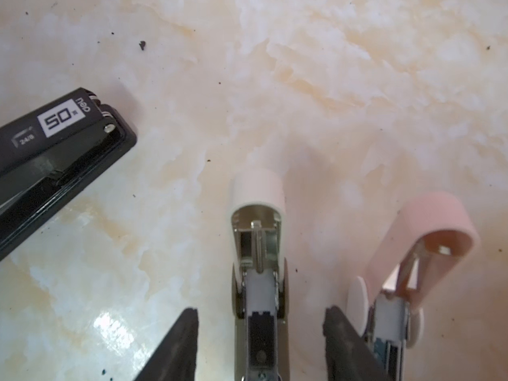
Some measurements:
> Suppose the pink stapler at pixel (x=419, y=252) is pushed on its right side, camera view. Does it slide toward the beige stapler at pixel (x=259, y=261)?
1. no 2. yes
2. yes
> To move the view from the beige stapler at pixel (x=259, y=261) over to the pink stapler at pixel (x=419, y=252), should the frame pan left or right?
1. left 2. right
2. right
